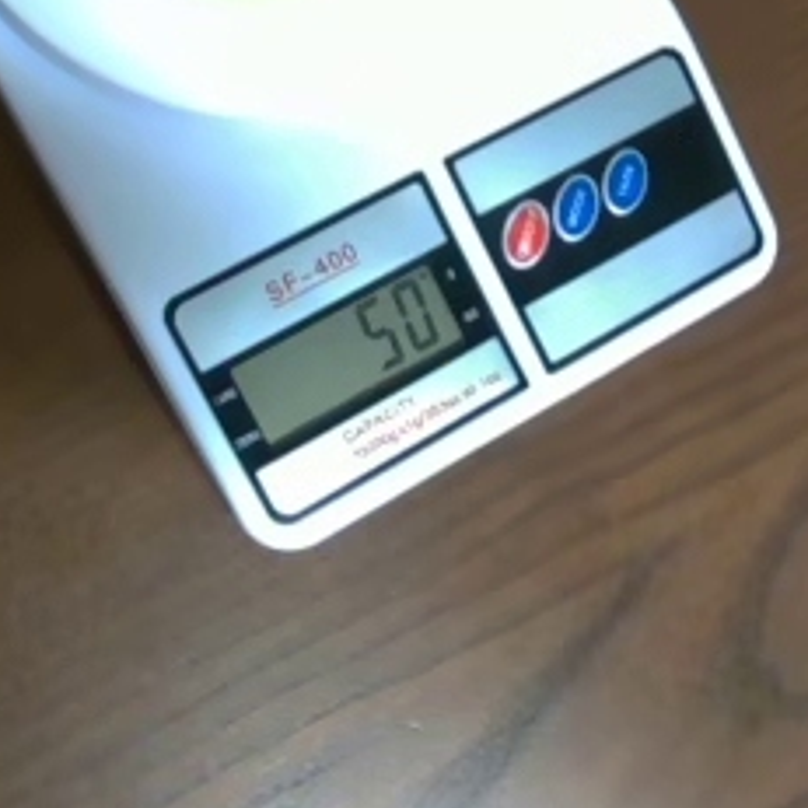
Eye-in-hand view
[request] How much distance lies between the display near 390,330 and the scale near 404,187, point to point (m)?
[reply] ~0.032m
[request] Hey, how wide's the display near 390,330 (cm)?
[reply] ~1.9cm
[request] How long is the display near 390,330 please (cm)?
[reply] ~5.1cm
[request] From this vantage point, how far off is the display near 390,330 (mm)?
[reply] ~255mm
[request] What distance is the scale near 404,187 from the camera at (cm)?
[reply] ~25.5cm
